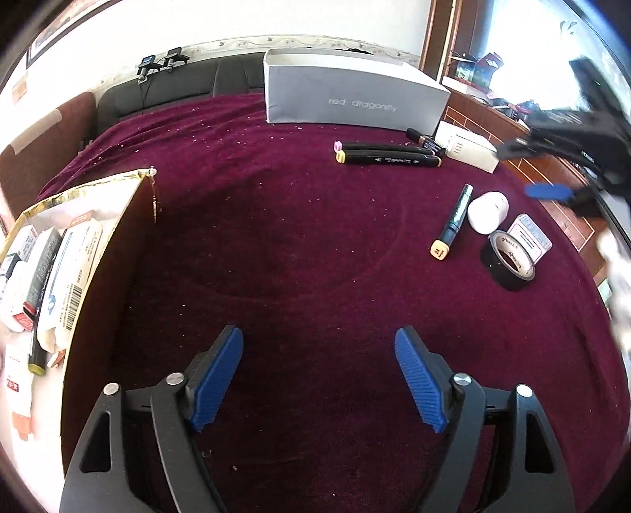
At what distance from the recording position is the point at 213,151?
24.5 centimetres

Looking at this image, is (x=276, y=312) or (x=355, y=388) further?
(x=276, y=312)

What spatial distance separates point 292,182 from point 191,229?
0.099m

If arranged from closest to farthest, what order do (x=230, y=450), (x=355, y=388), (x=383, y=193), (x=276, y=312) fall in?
(x=230, y=450) < (x=355, y=388) < (x=276, y=312) < (x=383, y=193)

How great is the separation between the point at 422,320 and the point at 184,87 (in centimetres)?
142.5

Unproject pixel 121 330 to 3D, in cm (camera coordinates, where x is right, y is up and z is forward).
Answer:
(-11.8, -3.9, 10.8)

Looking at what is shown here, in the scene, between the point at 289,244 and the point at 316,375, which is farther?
the point at 289,244

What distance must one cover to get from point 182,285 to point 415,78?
1.637 feet

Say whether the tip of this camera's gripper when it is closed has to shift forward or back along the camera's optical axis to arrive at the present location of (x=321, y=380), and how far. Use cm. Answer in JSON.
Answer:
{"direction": "back", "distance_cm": 2.2}

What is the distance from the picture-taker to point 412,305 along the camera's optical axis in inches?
5.48

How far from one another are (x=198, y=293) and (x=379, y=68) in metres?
0.520

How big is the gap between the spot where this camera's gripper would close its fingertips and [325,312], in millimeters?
11

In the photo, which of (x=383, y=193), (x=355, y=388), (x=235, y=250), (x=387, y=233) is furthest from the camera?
(x=383, y=193)

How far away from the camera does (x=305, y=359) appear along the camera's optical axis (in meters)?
0.115

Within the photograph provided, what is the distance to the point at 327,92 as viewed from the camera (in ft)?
0.884

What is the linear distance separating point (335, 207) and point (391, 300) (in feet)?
0.294

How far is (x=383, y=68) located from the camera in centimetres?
36.0

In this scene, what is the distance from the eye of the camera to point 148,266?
0.455 ft

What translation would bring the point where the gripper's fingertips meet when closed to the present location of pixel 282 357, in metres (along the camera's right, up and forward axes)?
(-0.016, -0.010, -0.016)

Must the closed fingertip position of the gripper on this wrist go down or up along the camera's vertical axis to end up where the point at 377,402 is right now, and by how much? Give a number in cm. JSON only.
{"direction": "down", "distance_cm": 3.2}

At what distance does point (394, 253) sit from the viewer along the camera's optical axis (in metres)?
0.165

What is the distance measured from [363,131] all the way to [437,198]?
17.2 cm

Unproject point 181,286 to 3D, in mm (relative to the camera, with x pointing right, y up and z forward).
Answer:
(-84, -12, 133)

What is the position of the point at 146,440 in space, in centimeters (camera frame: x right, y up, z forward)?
(-8.5, -8.7, 7.4)

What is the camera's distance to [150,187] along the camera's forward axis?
148 millimetres

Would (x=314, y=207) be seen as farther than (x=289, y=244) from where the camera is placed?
Yes

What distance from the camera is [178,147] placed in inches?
9.95
